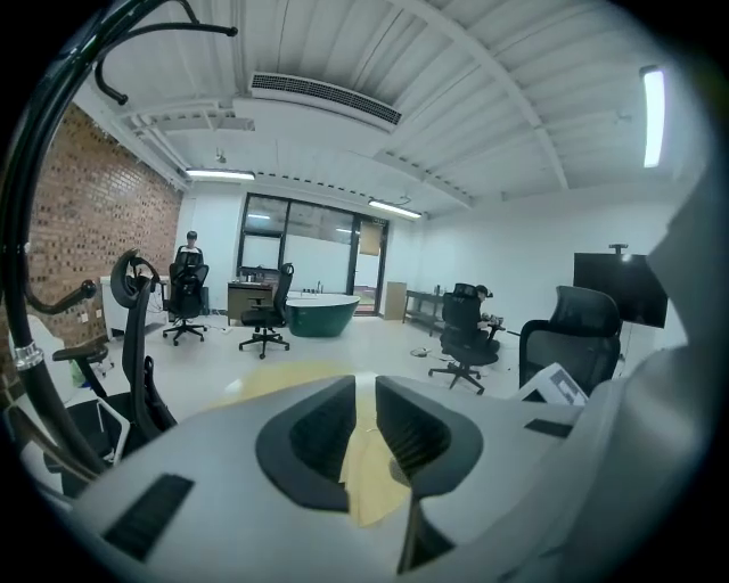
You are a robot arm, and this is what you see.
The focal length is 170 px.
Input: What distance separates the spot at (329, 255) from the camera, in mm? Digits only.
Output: 4713
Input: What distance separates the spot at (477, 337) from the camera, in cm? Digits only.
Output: 192.8
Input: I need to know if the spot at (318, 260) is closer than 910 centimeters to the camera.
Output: yes
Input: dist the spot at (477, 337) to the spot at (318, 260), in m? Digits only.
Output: 4.073
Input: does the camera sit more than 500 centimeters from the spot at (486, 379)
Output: no
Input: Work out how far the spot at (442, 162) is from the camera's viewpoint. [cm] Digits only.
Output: 247.8
